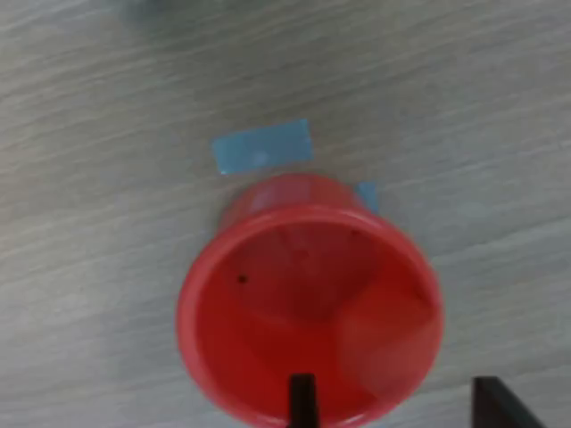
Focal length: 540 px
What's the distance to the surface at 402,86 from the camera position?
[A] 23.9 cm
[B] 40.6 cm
A
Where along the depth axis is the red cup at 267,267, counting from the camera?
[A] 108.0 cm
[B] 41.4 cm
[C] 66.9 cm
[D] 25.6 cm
D
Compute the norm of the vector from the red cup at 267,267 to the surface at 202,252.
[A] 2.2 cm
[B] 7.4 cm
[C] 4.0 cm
B
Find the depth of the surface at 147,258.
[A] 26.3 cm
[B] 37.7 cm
A
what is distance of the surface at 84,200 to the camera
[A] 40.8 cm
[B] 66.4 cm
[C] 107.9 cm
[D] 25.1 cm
D
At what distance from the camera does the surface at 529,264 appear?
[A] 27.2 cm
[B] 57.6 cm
A
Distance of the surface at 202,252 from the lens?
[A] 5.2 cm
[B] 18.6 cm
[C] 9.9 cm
B
